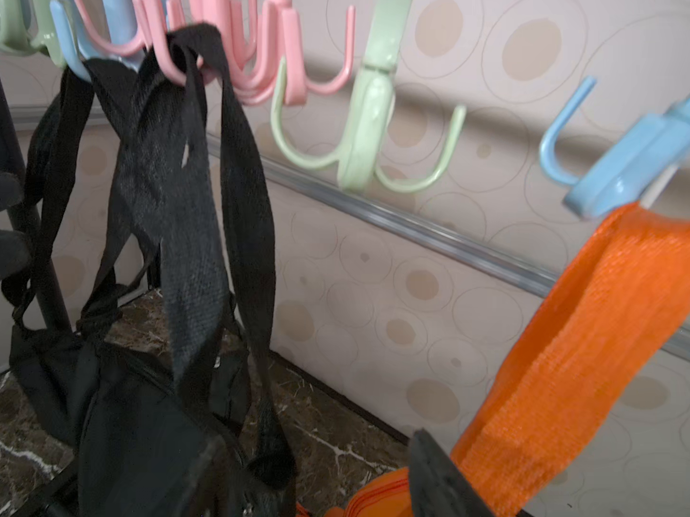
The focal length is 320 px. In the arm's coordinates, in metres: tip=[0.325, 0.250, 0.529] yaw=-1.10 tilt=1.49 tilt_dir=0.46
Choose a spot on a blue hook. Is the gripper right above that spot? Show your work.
Blue hook: at (661, 139)
Spot straight below the gripper: below the picture
Offset right in the picture ≈ 0.094 m
Offset up in the picture ≈ 0.055 m
Picture right, in the arm's axes = (cos(yaw), sin(yaw)) = (cos(-1.10), sin(-1.10)) = (0.454, -0.891)
Picture up, in the arm's axes = (-sin(yaw), cos(yaw)) = (0.891, 0.454)
Move = offset right × picture right + offset up × picture up = 0.094 × (0.454, -0.891) + 0.055 × (0.891, 0.454) = (0.092, -0.059) m
Goal = tip + move = (0.325, 0.250) + (0.092, -0.059) = (0.417, 0.191) m
Distance to move = √(0.092² + (-0.059)²) = 0.109 m
Lined up (within 0.02 m)? 0.109 ≥ 0.02, so no
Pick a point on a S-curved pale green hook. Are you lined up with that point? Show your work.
S-curved pale green hook: at (391, 8)
Spot straight below the gripper: below the picture
Offset right in the picture ≈ 0.004 m
Offset up in the picture ≈ 0.092 m
Picture right, in the arm's axes = (cos(yaw), sin(yaw)) = (cos(-1.10), sin(-1.10)) = (0.454, -0.891)
Picture up, in the arm's axes = (-sin(yaw), cos(yaw)) = (0.891, 0.454)
Move = offset right × picture right + offset up × picture up = 0.004 × (0.454, -0.891) + 0.092 × (0.891, 0.454) = (0.084, 0.038) m
Goal = tip + move = (0.325, 0.250) + (0.084, 0.038) = (0.409, 0.288) m
Distance to move = √(0.084² + 0.038²) = 0.092 m
Lined up (within 0.02 m)? 0.092 ≥ 0.02, so no
